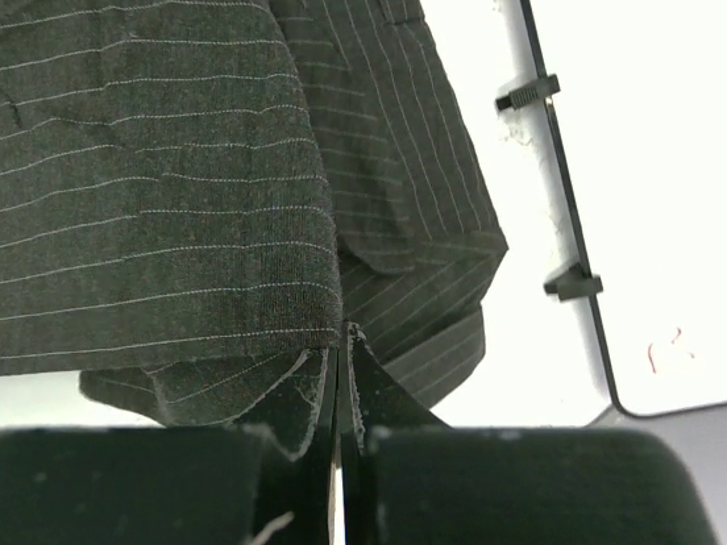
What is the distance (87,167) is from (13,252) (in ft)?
0.14

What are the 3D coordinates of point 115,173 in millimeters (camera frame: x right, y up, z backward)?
(-92, 37, -186)

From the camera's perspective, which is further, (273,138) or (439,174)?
(439,174)

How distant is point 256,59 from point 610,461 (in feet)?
0.61

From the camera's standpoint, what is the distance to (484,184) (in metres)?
0.34

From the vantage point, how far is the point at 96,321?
0.586ft

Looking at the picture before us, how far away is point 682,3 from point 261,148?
28.8 centimetres

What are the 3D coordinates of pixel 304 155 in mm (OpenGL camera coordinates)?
(-20, 39, -172)

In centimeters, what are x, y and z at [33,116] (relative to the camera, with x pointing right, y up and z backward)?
(-13.0, 6.2, -19.7)

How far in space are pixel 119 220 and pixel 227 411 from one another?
7.9cm

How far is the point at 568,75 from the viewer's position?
335mm

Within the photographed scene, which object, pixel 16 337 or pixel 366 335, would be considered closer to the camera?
pixel 16 337

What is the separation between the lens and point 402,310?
1.072 ft

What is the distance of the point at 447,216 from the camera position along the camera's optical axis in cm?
33.3

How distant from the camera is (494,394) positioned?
0.39 meters

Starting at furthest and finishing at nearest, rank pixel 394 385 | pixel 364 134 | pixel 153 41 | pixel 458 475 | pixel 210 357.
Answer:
1. pixel 364 134
2. pixel 153 41
3. pixel 210 357
4. pixel 394 385
5. pixel 458 475

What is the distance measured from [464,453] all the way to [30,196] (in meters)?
0.21

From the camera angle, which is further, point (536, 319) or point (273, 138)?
point (536, 319)

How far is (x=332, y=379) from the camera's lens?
4.08 inches

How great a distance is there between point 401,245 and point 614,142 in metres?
0.16

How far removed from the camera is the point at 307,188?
0.17m

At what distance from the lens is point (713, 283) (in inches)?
14.59

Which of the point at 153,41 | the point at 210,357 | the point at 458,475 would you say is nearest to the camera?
the point at 458,475
